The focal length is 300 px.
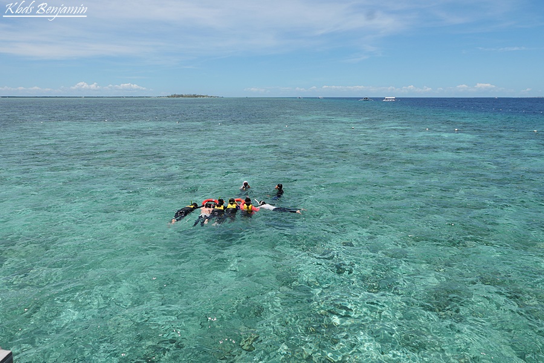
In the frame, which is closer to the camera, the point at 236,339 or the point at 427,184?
the point at 236,339

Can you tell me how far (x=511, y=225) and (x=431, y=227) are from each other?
488cm

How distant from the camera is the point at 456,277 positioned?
13594 mm

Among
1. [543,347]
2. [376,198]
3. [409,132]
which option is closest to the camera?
[543,347]

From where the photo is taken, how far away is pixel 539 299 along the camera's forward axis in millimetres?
12219

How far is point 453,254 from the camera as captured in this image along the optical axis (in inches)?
610

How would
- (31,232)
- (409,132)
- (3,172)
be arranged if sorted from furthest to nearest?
(409,132), (3,172), (31,232)

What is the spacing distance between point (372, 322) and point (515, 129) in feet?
235

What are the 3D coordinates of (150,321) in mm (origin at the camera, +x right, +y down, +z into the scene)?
(-4416, 5099, 11062)

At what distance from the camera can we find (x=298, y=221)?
19.5m

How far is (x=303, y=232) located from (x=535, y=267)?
36.9ft

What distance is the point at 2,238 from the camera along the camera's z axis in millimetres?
16391

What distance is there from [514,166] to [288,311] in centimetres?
3297

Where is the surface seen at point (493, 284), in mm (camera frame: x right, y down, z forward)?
(9612, 4471, 13172)

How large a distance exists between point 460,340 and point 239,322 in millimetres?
7627

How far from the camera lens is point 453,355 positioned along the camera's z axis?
9758 mm

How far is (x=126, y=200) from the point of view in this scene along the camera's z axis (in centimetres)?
2241

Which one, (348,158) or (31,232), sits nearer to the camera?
(31,232)

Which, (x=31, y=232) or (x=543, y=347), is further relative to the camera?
(x=31, y=232)

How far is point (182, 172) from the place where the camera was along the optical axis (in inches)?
1185

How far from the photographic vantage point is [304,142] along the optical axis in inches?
1916

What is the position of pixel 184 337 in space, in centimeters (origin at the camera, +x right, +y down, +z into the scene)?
(-302, 534, 1041)

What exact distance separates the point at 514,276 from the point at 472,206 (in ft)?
28.0
